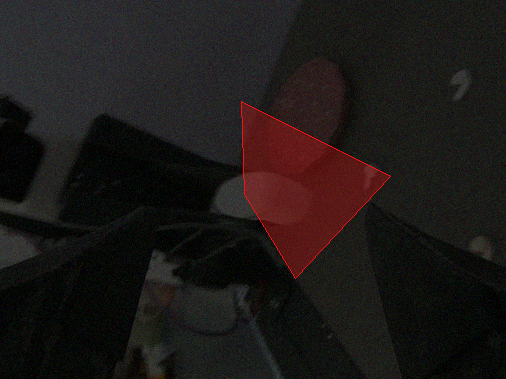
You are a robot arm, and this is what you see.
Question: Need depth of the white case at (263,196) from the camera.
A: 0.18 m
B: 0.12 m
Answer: A

